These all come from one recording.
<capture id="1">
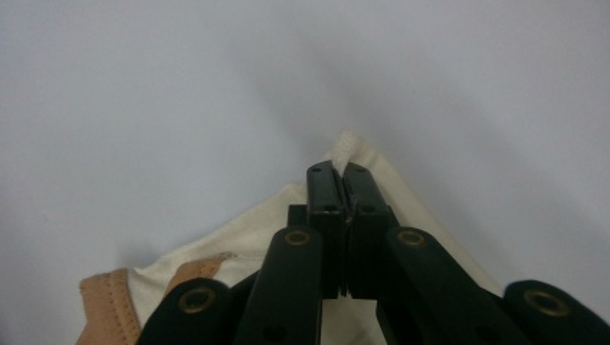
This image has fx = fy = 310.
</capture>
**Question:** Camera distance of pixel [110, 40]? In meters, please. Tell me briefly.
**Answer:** 0.131 m.

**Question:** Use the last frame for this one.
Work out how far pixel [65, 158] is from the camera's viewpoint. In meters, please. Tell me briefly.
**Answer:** That's 0.114 m.

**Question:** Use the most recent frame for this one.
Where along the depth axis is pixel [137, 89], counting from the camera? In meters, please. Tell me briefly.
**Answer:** 0.124 m or so.

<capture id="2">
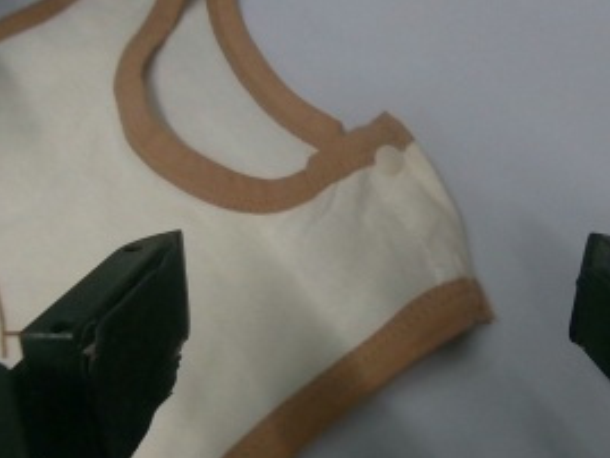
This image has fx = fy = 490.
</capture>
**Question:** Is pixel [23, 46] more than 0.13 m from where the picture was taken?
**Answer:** Yes

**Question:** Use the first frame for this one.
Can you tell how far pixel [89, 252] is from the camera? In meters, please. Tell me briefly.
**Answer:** That's 0.103 m.

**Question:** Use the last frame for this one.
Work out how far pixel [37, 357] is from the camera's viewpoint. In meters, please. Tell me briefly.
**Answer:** Approximately 0.062 m.

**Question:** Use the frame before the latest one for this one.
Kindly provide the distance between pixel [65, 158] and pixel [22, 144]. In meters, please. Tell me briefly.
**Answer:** 0.018 m or so.

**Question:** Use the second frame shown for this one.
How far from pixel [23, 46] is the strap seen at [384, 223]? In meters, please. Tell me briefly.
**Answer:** About 0.160 m apart.

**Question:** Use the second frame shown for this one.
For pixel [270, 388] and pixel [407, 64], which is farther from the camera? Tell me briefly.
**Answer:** Pixel [407, 64] is more distant.

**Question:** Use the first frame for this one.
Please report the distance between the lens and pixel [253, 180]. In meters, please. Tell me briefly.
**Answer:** Approximately 0.113 m.

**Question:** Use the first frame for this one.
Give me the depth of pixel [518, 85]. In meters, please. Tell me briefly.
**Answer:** 0.131 m or so.

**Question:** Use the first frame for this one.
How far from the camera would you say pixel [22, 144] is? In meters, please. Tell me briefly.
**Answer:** It's 0.115 m away.

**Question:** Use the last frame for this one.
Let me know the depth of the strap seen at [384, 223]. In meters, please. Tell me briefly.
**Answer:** It's about 0.142 m away.

